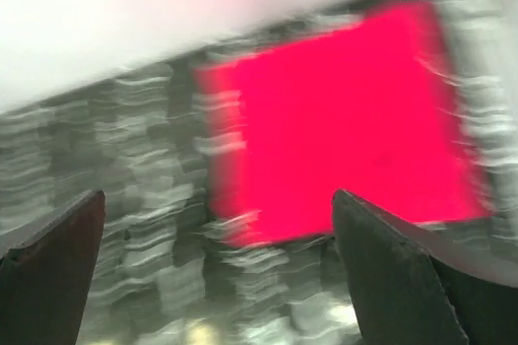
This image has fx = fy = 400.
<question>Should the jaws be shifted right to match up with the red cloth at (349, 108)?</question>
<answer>Yes</answer>
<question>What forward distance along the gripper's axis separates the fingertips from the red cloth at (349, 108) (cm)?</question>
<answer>~23.6 cm</answer>
